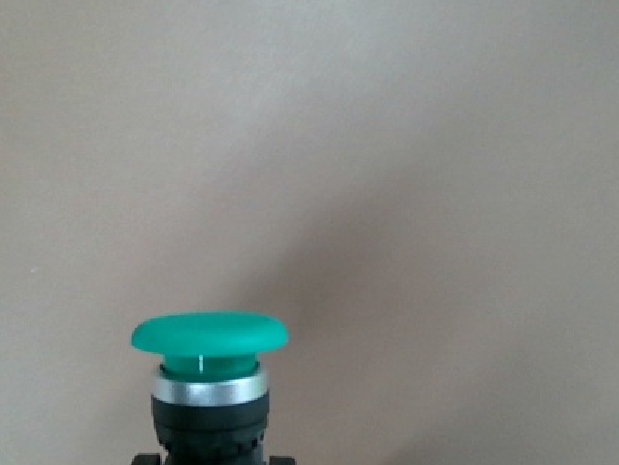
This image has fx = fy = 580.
In the actual world, the button seen at (208,372) is how far from the point at (357,27) in inches? No need to be exact. Reply in plain English.
Answer:
The real-world distance between the button seen at (208,372) and the point at (357,27) is approximately 11 in.
Please give distance of the point at (446,54) from the point at (46,459). Measure in inches. No need to be exact. Reply in plain English.
Answer:
A straight line from the point at (446,54) to the point at (46,459) would be 16 in long.
Give me the range from the camera to the button seen at (208,372). Measure in inches. No need to be exact. Reply in plain English.
Answer:
The image puts the button seen at (208,372) at a depth of 6 in.
depth of the point at (435,21)
Measure in inches. No need to be exact. Reply in plain English.
Answer:
The distance from the camera to the point at (435,21) is 14 in.
How far away from the viewer does the point at (365,109) sit in inches? No need to be exact. Reply in plain English.
Answer:
The point at (365,109) sits 14 in from the camera.
